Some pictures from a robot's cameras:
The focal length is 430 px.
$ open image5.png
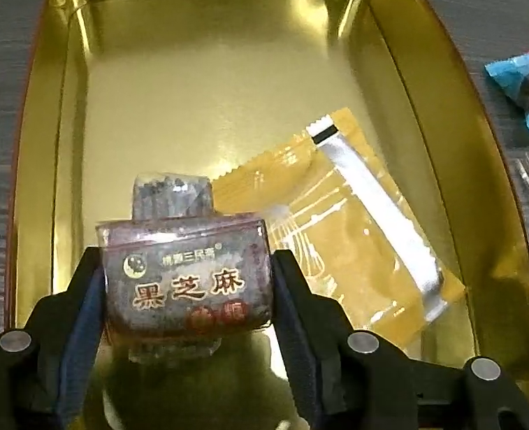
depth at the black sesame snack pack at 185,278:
4 inches.
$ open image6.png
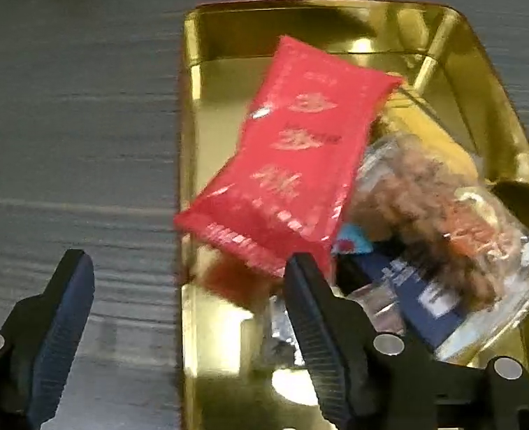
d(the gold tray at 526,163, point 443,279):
3 inches.
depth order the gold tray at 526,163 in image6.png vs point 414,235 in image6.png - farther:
The gold tray at 526,163 in image6.png.
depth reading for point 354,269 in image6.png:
7 inches.
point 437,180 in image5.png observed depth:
8 inches.
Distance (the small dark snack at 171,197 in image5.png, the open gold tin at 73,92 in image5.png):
4 inches.
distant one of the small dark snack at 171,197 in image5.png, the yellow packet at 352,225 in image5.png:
The yellow packet.
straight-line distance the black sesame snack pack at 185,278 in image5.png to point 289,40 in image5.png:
6 inches.
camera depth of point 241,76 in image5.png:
8 inches.
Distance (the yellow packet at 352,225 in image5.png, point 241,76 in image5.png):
4 inches.
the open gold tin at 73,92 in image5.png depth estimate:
7 inches.
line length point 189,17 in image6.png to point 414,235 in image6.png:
6 inches.
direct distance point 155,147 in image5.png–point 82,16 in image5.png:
4 inches.
